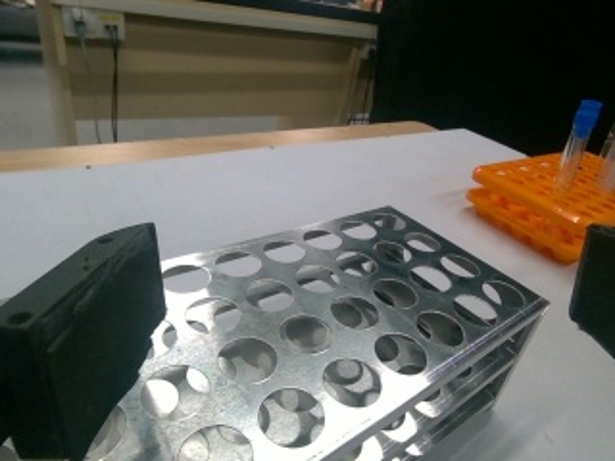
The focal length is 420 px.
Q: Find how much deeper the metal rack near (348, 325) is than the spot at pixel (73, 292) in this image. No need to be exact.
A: Approximately 9 centimetres.
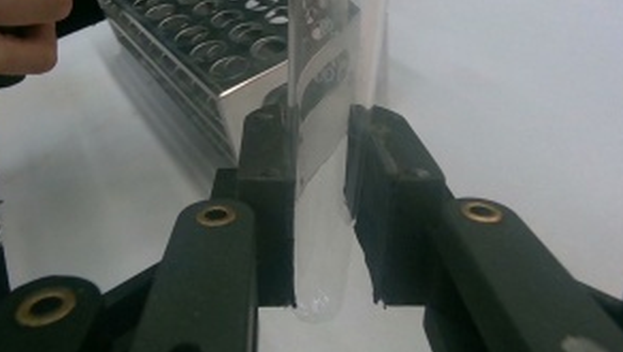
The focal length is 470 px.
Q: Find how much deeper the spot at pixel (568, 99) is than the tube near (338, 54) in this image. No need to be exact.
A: Approximately 21 centimetres.
